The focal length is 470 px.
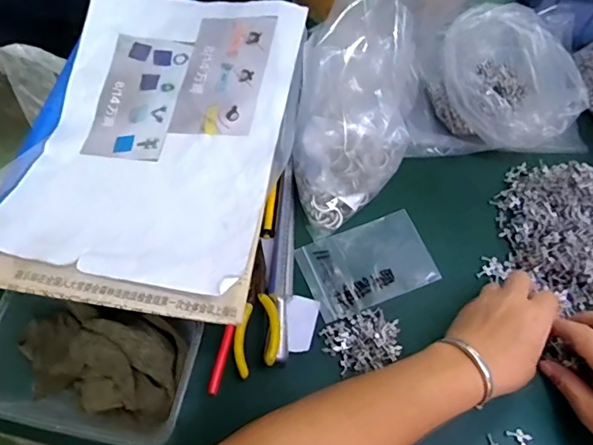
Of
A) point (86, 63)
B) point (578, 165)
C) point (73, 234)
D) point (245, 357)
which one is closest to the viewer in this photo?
point (73, 234)

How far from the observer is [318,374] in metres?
0.41

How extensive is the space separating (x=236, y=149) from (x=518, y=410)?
12.95 inches

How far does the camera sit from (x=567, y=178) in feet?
1.58

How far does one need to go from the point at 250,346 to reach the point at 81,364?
0.14 m

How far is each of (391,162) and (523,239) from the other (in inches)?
5.96

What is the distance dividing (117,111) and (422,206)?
313 millimetres

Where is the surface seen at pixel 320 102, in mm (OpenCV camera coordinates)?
(21, -107, 433)

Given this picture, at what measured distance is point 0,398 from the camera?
361 mm

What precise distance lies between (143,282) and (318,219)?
0.623 ft

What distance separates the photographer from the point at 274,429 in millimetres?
307

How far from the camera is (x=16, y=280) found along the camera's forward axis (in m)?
0.34

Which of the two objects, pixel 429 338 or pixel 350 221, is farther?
pixel 350 221

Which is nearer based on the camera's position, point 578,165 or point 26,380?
point 26,380

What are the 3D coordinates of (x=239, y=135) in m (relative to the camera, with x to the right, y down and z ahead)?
(-0.049, -0.074, 0.408)

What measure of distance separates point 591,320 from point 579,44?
0.38 metres

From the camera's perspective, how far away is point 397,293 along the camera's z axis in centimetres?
44.6

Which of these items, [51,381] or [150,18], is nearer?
[51,381]

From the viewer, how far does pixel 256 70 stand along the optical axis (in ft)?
1.42

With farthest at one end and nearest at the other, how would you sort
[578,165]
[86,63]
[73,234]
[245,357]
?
1. [578,165]
2. [86,63]
3. [245,357]
4. [73,234]

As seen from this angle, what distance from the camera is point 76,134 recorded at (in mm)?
433

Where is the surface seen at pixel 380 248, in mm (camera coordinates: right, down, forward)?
(83, 27, 470)

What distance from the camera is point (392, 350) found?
1.378 ft
